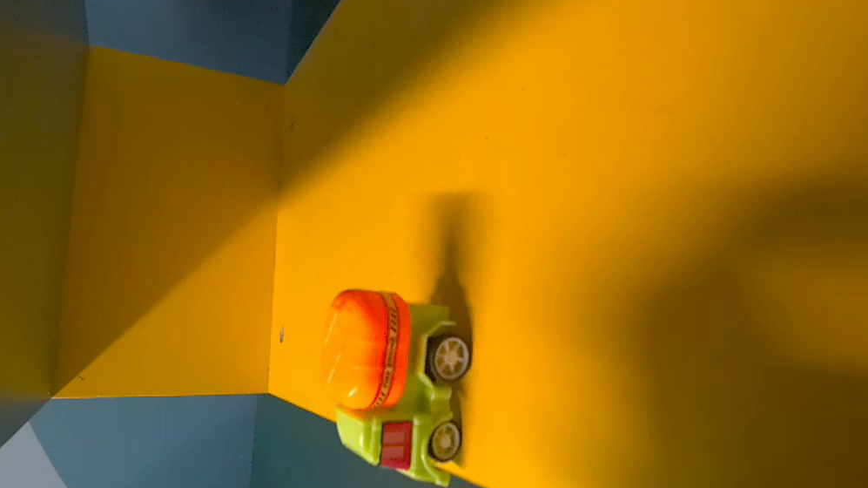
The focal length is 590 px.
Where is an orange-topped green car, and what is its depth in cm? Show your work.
Pixel: (393, 355)
Endpoints: (326, 380), (452, 392)
Size in pixels = √((452 - 326)² + (392 - 380)²) = 127 px
Physical size ≈ 3.5 cm
Distance = focal length × physical size / size in pixels = 590 × 3.5 / 127 = 16.3 cm
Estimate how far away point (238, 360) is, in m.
0.380
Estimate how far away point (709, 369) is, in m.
0.097
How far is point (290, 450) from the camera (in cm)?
36.3
